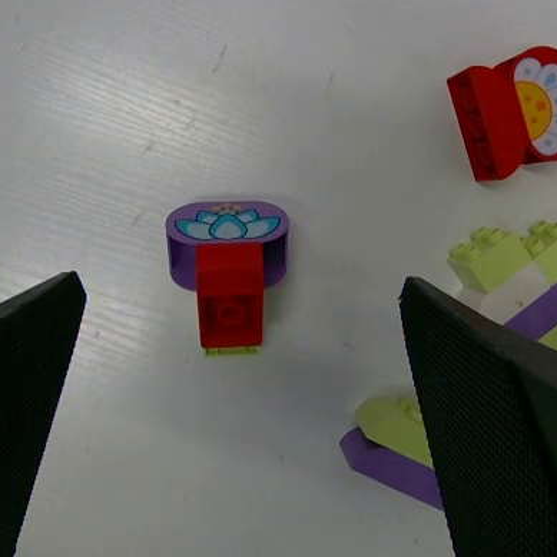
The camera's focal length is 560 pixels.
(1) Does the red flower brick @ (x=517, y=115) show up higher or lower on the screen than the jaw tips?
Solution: Higher
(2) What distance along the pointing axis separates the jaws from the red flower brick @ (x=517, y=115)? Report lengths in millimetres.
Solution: 155 millimetres
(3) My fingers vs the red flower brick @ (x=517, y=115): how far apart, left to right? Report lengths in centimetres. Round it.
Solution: Right by 14 centimetres
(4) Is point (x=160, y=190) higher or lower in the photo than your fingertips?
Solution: Higher
